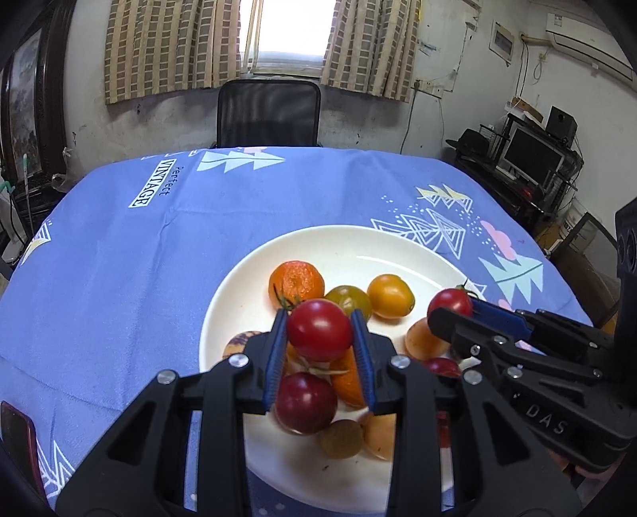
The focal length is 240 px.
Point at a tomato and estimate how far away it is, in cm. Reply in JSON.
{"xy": [319, 329], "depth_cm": 10.2}
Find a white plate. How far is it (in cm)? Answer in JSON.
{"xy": [350, 255], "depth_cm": 25.1}
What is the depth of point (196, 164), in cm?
38.4
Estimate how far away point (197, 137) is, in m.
1.012
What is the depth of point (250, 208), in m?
0.313
